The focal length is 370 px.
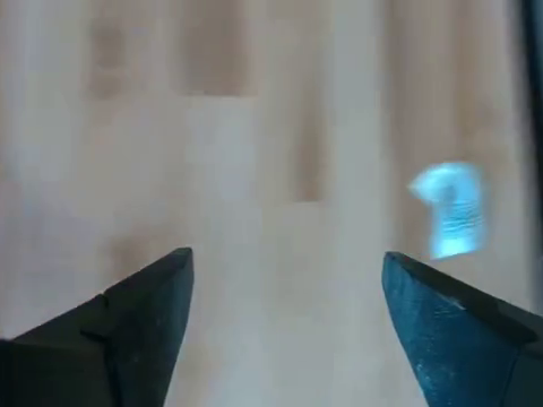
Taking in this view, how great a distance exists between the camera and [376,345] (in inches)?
8.33

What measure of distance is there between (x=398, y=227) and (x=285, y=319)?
86 millimetres

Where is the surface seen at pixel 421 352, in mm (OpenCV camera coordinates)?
(36, 36, 89)

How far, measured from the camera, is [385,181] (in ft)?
0.730

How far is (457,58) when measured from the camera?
0.780 feet

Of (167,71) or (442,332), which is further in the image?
(167,71)

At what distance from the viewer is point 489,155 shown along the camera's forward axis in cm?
23.3

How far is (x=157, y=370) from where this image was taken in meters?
0.082

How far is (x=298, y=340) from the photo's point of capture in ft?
0.676

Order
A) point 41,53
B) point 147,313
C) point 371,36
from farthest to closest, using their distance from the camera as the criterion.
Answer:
point 371,36 > point 41,53 > point 147,313

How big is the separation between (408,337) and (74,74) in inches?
8.45

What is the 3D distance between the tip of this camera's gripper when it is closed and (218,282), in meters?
0.104

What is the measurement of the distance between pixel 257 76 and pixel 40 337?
191 millimetres

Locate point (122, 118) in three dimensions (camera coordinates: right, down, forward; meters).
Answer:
(-0.085, -0.049, 0.207)

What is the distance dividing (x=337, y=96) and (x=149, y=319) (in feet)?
0.608

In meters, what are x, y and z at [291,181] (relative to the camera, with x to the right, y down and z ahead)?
(0.011, -0.013, 0.215)

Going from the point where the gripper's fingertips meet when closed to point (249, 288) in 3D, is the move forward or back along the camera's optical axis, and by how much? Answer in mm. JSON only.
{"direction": "forward", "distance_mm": 96}

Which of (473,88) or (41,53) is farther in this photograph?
(473,88)

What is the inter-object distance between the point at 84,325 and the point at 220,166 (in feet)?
0.508

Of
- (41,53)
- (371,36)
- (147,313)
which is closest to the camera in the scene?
(147,313)

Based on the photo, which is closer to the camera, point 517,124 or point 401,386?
point 401,386

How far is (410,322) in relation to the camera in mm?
94

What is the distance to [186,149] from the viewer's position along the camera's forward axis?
0.687 feet

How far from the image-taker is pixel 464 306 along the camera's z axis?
7.4 cm

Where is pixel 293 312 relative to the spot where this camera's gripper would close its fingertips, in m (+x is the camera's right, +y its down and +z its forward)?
(0.006, 0.042, 0.098)

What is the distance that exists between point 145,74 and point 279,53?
0.265 ft

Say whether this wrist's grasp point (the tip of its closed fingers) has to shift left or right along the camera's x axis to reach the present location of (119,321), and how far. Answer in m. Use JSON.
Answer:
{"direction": "left", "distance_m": 0.034}
